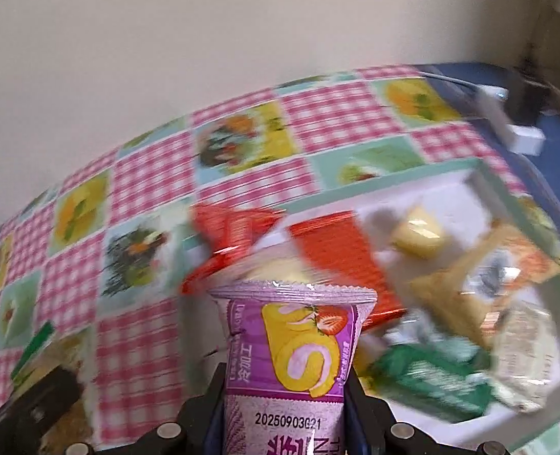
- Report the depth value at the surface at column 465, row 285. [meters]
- 0.151 m
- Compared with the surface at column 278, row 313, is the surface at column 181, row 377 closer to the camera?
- No
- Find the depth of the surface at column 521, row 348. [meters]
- 0.154 m
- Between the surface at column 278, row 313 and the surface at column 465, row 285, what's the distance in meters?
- 0.116 m
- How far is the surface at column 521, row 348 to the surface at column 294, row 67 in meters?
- 0.436 m
